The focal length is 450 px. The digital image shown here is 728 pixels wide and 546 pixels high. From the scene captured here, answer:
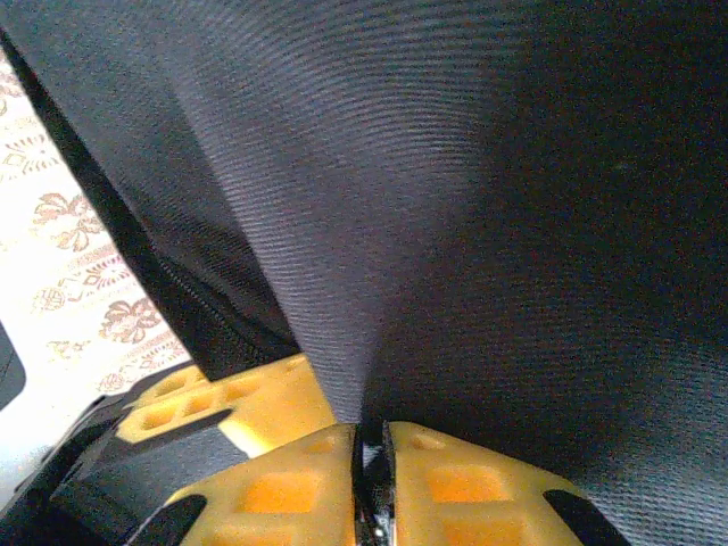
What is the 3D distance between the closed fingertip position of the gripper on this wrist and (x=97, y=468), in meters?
0.07

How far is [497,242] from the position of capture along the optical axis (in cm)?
7.1

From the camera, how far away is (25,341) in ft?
1.53

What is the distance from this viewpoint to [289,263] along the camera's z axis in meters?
0.09

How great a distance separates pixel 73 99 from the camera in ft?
0.35

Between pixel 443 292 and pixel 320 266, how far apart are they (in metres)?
0.02

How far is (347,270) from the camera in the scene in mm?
84

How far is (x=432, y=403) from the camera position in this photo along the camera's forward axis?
3.45 inches

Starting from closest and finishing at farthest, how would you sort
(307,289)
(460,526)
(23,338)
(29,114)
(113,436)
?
(460,526), (307,289), (113,436), (29,114), (23,338)

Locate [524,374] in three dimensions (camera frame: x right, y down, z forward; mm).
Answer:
(28, 18, 78)

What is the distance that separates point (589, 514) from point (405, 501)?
2.4 centimetres

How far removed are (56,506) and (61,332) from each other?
463 mm

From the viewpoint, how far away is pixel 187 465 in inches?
4.11

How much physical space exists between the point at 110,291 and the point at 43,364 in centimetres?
10.6

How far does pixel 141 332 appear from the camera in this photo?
547mm

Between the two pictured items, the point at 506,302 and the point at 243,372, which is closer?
the point at 506,302

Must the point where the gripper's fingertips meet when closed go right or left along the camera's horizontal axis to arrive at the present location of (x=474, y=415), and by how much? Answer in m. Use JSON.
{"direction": "right", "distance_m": 0.020}

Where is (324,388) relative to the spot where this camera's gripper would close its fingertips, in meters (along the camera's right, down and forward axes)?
(-0.011, -0.009, 0.008)

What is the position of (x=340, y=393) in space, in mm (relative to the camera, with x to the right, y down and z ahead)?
(-6, 26, 96)

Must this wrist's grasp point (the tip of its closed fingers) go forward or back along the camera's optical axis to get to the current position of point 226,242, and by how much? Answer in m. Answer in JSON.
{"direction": "forward", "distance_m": 0.031}

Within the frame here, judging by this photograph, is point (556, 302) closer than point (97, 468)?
Yes

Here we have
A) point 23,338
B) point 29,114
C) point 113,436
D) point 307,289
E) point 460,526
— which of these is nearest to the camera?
point 460,526

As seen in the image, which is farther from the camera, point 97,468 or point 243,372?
point 243,372

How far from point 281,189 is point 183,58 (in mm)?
32

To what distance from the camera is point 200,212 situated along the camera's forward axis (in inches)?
4.75

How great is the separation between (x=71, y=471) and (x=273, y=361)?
58 mm

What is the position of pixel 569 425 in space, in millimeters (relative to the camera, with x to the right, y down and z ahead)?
(37, 28, 81)
